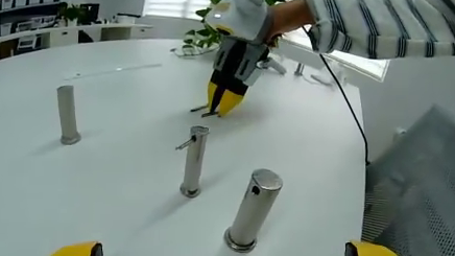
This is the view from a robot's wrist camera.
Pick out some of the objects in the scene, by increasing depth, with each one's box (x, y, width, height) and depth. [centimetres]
silver metal cylinder: [224, 169, 59, 84], 12.3 cm
silver metal cylinder: [57, 85, 23, 59], 18.5 cm
silver metal cylinder: [177, 125, 32, 72], 18.9 cm

